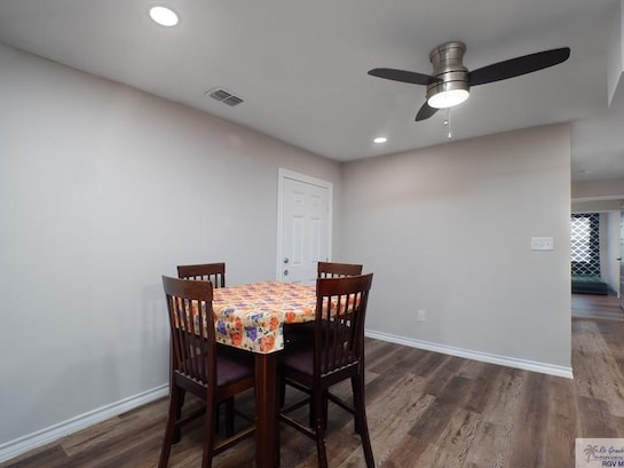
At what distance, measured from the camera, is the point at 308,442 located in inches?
75.1

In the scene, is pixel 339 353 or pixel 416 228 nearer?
pixel 339 353

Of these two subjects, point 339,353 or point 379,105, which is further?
point 379,105

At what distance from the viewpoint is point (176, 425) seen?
1.57 meters

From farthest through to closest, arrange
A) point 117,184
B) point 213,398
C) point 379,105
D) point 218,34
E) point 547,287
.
1. point 547,287
2. point 379,105
3. point 117,184
4. point 218,34
5. point 213,398

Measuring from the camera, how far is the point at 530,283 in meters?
3.17

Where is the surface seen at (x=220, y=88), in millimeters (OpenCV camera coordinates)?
(-696, -1093, 2266)

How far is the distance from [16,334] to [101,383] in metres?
0.62

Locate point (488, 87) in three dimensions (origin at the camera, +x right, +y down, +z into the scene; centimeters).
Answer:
(130, -109, 236)

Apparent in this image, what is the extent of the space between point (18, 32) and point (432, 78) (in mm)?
2309

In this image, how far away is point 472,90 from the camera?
241 centimetres

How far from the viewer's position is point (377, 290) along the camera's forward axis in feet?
13.4

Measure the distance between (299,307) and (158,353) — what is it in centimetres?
145

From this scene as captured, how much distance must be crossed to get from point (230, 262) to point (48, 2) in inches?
83.1

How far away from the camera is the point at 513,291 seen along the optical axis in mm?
3247

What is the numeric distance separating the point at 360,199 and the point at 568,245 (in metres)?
2.23

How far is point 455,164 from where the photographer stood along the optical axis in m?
3.60

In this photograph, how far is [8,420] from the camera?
1.66m

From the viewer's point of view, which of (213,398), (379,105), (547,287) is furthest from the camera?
(547,287)

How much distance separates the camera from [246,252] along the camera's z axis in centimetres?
309

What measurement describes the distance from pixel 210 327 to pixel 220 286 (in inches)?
47.5

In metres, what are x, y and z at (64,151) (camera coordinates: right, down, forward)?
(-1.60, -0.53, 1.88)

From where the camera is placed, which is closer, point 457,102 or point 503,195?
point 457,102
